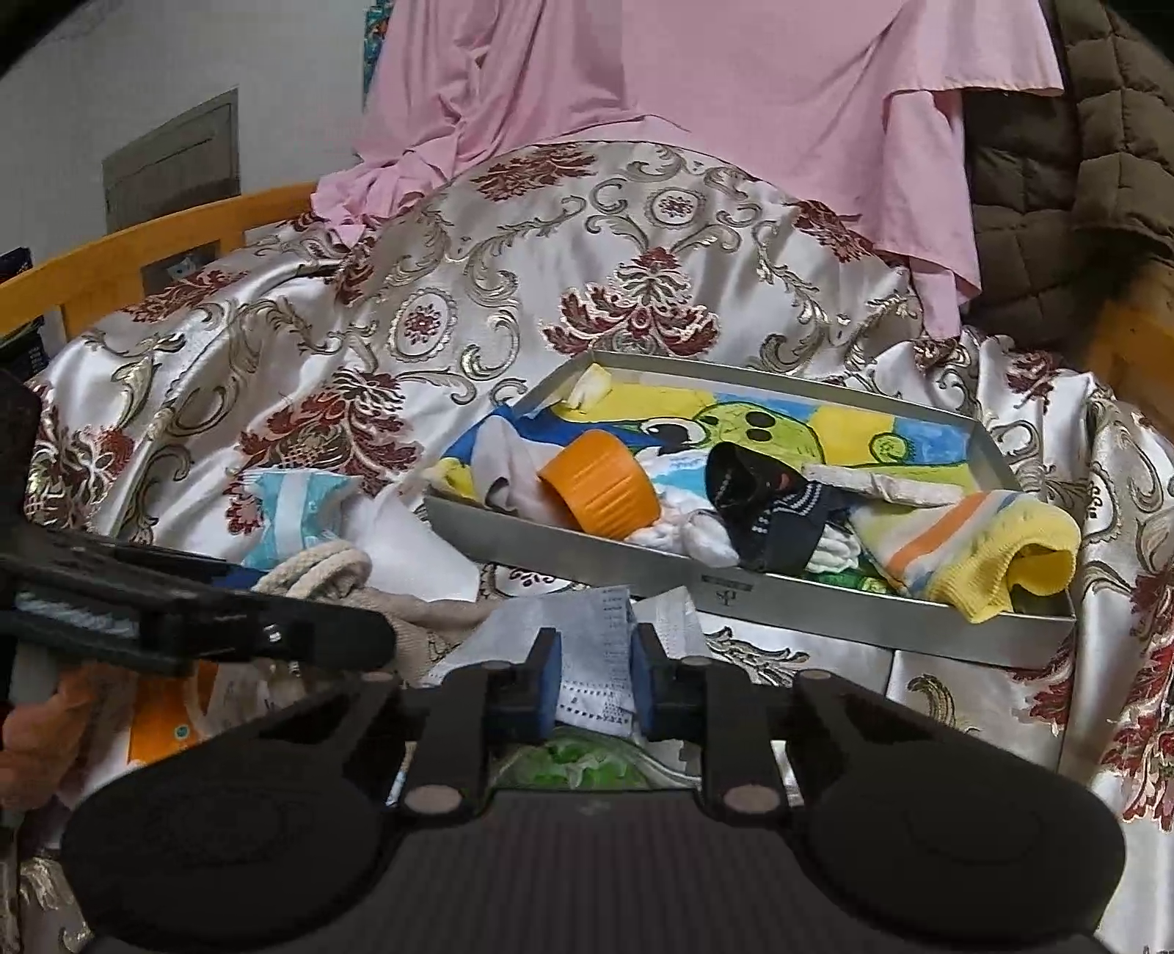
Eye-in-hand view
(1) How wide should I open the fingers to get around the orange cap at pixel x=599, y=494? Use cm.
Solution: Around 4.1 centimeters.
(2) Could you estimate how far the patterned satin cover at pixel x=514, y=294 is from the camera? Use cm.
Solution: Around 49.2 centimeters.
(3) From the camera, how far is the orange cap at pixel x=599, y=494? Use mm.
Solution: Around 258 millimeters.
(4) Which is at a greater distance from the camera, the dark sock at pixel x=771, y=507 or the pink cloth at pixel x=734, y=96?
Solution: The pink cloth.
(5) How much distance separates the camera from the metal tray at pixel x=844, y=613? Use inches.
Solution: Around 8.8 inches.
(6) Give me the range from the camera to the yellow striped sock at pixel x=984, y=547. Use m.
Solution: Around 0.203 meters.
